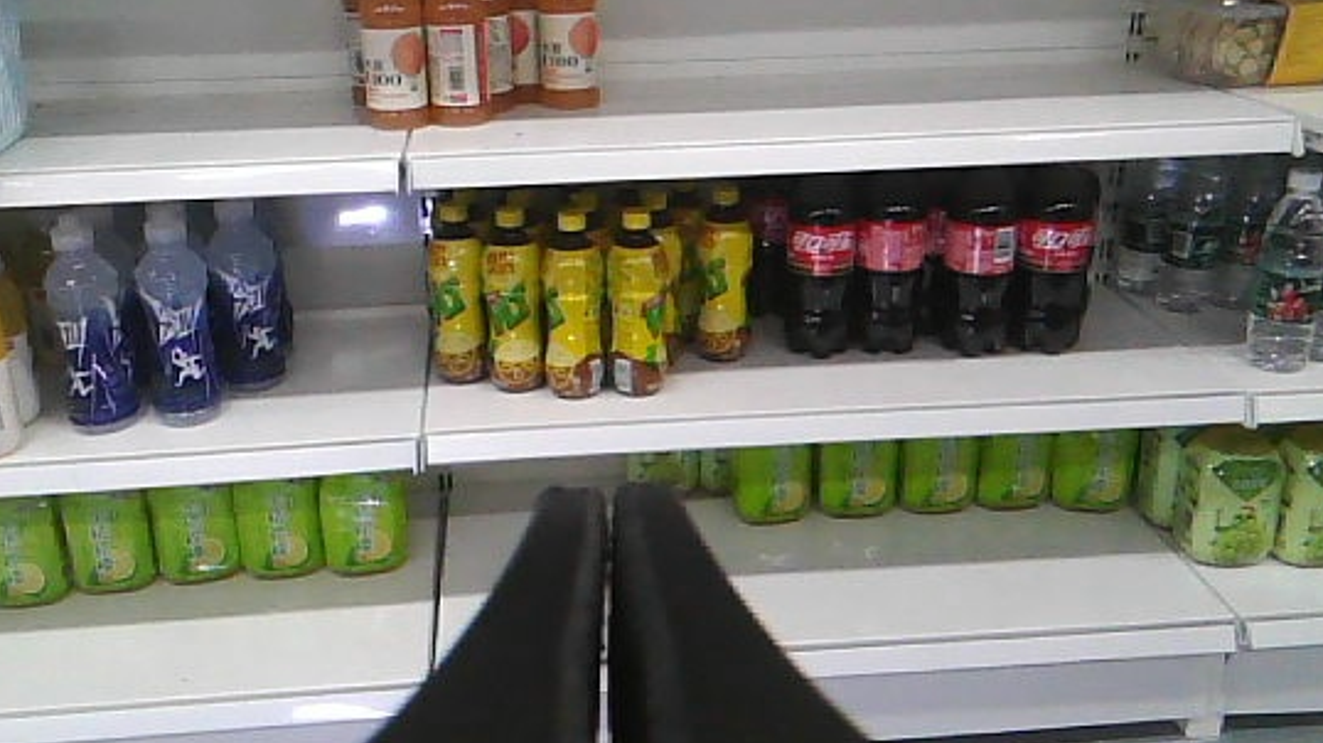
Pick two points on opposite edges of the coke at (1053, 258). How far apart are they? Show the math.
Actual size ~ 8.3 cm
Edge pixels: (1018, 254), (1091, 263)
Apparent size = sqrt((1091 - 1018)**2 + (263 - 254)**2) = 74 px
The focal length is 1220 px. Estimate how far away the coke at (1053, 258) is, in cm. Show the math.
Distance from the camera = focal length * actual size / apparent size = 1220 * 8.3 / 74 = 136.8 cm
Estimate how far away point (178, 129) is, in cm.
127.5
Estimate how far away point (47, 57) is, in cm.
142.7
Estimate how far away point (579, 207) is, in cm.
128.2
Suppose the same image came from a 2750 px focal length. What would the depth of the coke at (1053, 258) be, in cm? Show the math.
Distance from the camera = focal length * actual size / apparent size = 2750 * 8.3 / 74 = 308.4 cm
